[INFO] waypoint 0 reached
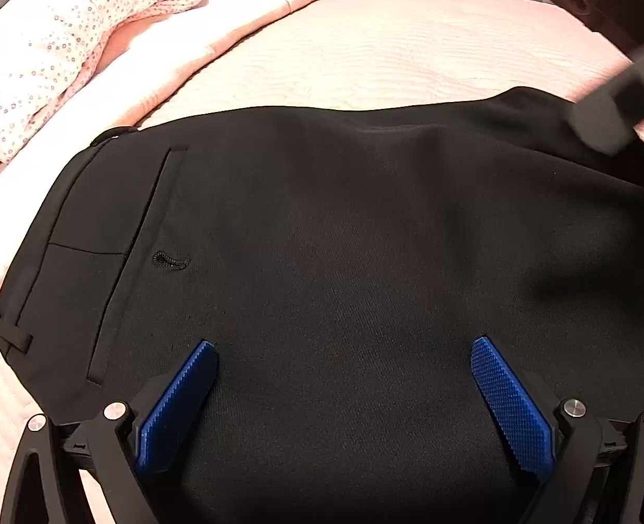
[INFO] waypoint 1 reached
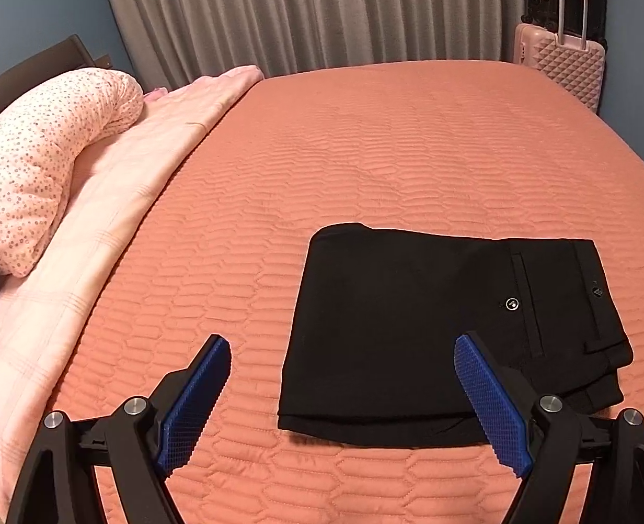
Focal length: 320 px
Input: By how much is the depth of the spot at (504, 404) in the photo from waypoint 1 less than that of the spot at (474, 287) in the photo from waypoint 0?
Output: 0.046 m.
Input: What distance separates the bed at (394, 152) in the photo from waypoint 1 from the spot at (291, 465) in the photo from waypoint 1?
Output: ~0.488 m.
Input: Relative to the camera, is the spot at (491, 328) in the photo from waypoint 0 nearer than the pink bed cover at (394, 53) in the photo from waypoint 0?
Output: Yes.
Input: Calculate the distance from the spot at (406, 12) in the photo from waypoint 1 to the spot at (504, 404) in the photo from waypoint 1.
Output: ~1.752 m.
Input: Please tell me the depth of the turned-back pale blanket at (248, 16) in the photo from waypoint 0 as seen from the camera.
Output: ~0.481 m.
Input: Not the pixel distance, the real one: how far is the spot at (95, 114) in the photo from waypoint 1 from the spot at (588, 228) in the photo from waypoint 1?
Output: ~1.273 m.
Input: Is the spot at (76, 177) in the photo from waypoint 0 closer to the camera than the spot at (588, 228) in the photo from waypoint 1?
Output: Yes.
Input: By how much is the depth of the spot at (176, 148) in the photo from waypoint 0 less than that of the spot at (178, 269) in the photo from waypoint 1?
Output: 0.262 m.
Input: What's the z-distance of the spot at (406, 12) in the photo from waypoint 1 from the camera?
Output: ~1.210 m.
